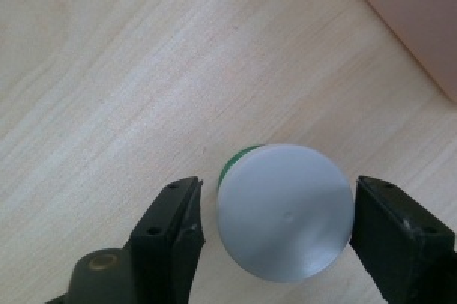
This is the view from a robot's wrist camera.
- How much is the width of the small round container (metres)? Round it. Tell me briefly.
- Something like 0.04 meters.
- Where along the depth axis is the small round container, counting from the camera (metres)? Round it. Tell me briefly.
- 0.09 meters or so.
